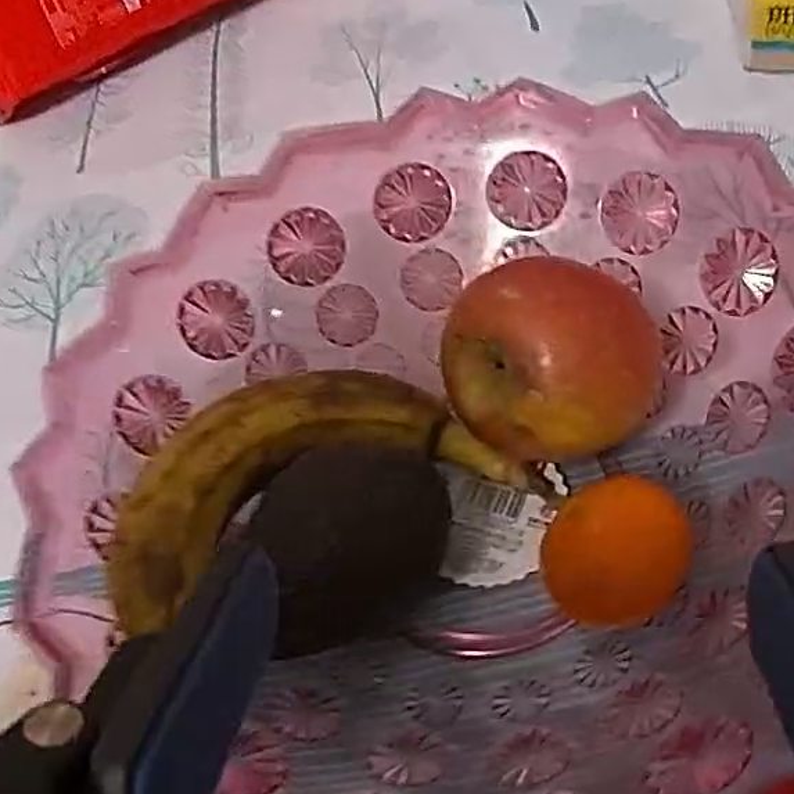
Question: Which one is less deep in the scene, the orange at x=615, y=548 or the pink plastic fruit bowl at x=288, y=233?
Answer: Pretty sure it's the orange.

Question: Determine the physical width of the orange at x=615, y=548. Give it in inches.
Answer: It's about 1.7 inches across.

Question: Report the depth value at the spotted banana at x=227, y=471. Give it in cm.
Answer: 24.3 centimetres.

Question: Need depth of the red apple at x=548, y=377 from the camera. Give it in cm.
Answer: 24.7 centimetres, roughly.

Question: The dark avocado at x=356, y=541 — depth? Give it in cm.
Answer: It's about 22.6 centimetres away.

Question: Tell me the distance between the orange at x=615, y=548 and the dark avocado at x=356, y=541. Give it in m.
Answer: The distance is about 0.071 metres.

